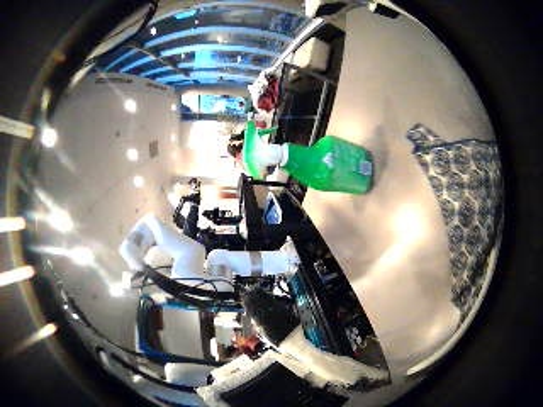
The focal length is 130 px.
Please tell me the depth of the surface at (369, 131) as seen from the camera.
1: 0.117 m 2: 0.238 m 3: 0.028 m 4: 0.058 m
2

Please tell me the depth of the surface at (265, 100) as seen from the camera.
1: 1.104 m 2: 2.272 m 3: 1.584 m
1

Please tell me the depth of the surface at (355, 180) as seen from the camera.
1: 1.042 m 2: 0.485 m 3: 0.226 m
3

